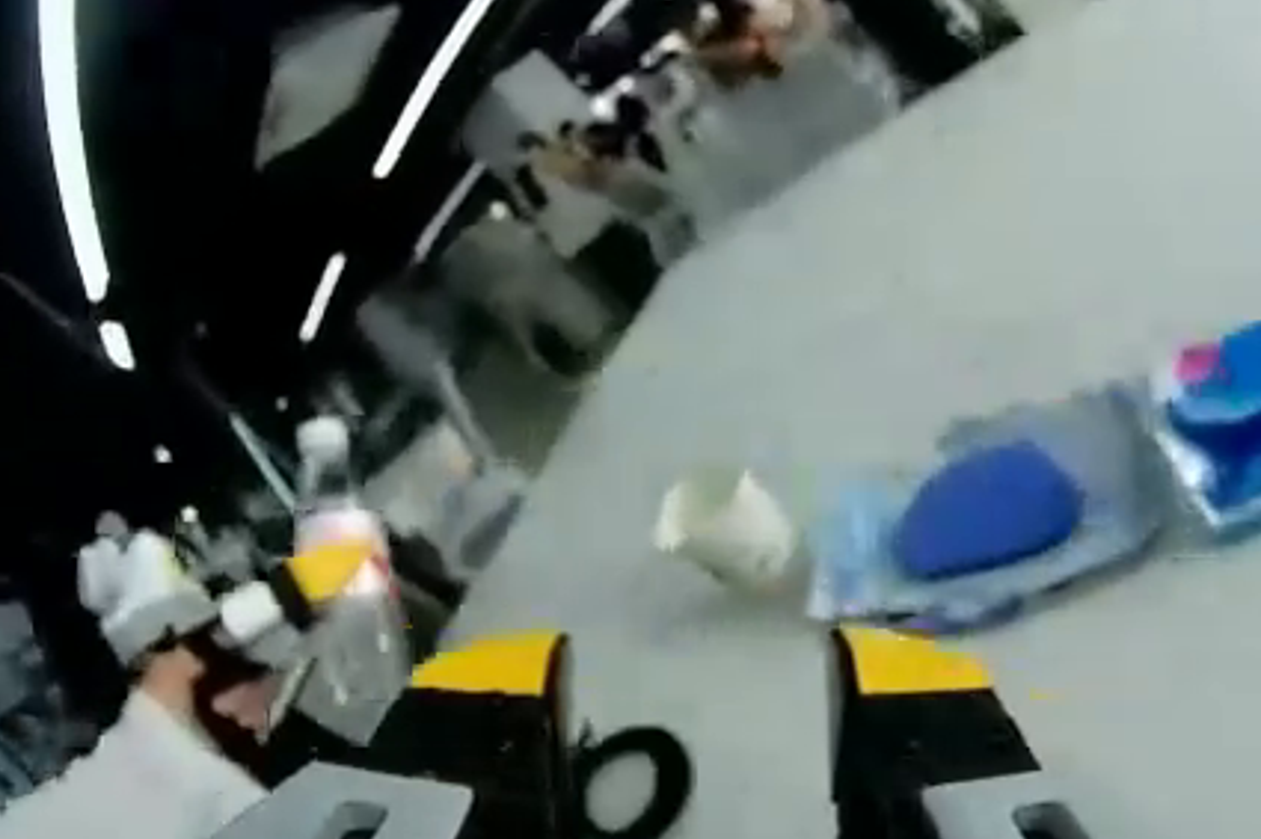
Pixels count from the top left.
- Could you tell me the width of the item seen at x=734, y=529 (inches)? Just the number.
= 2.5
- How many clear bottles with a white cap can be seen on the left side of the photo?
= There is one clear bottle with a white cap.
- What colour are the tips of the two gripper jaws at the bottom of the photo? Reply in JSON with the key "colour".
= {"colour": "yellow"}
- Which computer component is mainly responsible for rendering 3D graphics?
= The graphics card (GPU)
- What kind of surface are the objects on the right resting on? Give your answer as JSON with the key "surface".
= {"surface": "a plain pale grey tabletop"}
